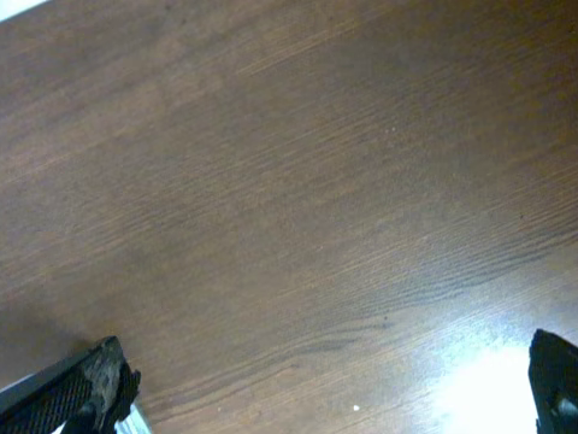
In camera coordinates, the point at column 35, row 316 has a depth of 0.390 m.
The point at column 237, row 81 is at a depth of 0.377 m.
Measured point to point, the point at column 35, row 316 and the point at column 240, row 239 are 0.213 m apart.
